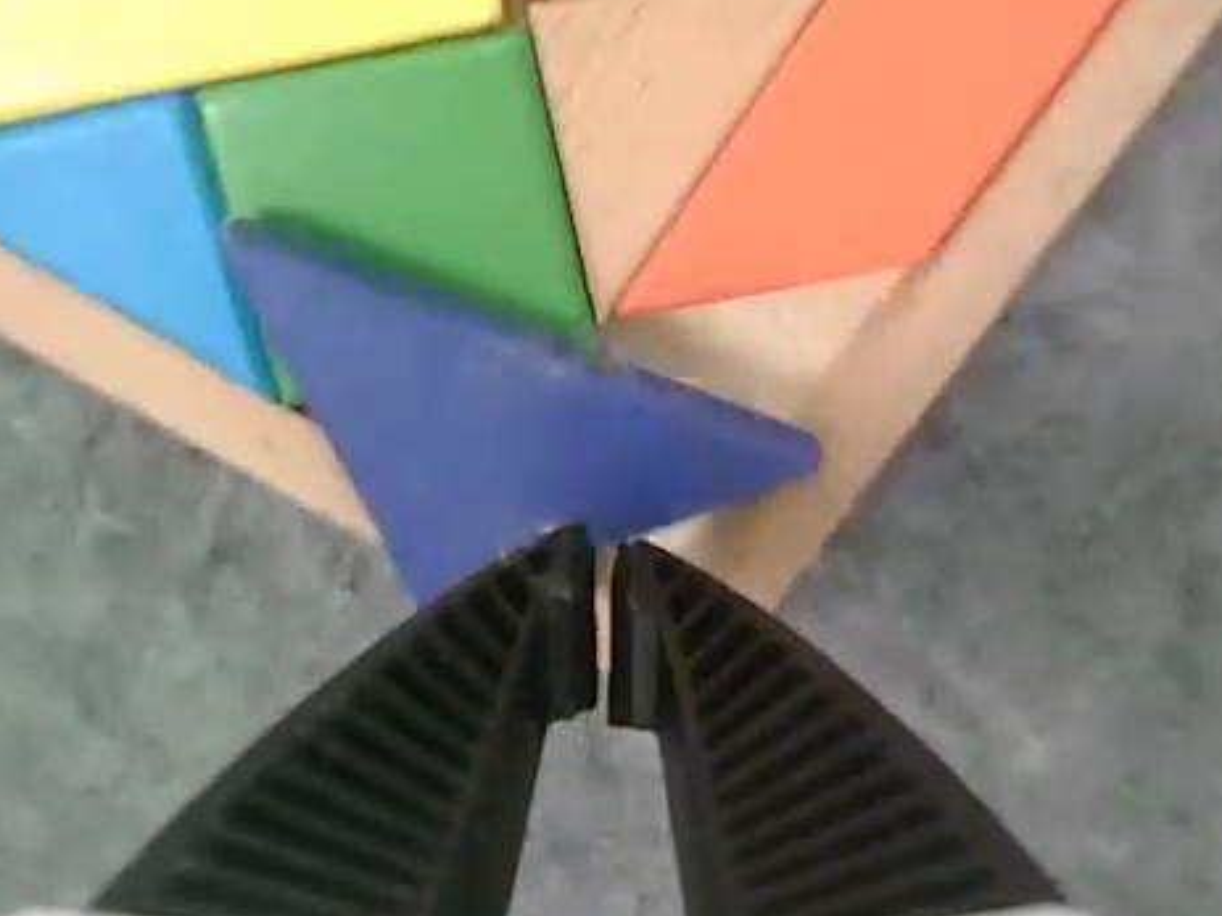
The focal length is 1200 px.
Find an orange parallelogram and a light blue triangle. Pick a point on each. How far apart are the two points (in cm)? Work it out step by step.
Orange parallelogram: at (922, 91), depth ≈ 13.1 cm
Light blue triangle: at (77, 207), depth ≈ 13.2 cm
Difference across the image ≈ 9.3 cm
Depth difference = 13.2 - 13.1 = 0.1 cm
Straight-line distance = √(difference across the image² + depth difference²) = √(9.3² + 0.1²) = 9.3 cm
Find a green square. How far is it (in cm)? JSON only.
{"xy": [394, 180], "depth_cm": 13.3}
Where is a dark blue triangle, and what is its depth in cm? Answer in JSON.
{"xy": [500, 418], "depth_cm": 13.6}
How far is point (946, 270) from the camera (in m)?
0.138
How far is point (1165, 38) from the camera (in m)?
0.132
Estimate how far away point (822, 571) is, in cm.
15.9
